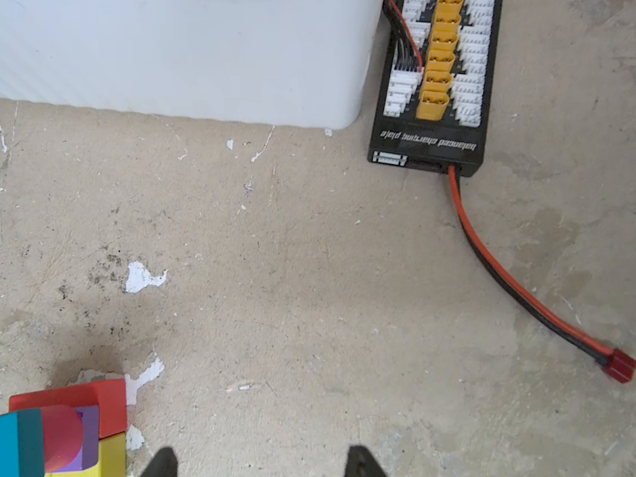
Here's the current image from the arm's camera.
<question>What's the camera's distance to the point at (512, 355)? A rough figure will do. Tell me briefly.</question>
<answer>237mm.</answer>
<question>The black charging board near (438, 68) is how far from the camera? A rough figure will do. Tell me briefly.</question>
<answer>Roughly 263mm.</answer>
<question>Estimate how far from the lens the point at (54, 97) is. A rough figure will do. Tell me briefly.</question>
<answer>269mm from the camera.</answer>
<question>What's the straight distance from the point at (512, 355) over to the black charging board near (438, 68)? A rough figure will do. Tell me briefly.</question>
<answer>approx 170mm</answer>
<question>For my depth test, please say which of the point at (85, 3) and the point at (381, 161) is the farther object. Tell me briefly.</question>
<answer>I'd go with the point at (381, 161).</answer>
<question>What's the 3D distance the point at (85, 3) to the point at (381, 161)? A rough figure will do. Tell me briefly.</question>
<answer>Straight line: 189mm.</answer>
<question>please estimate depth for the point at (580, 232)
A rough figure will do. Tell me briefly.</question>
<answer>256mm.</answer>
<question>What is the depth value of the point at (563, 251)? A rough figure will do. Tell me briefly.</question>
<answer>Maybe 253mm.</answer>
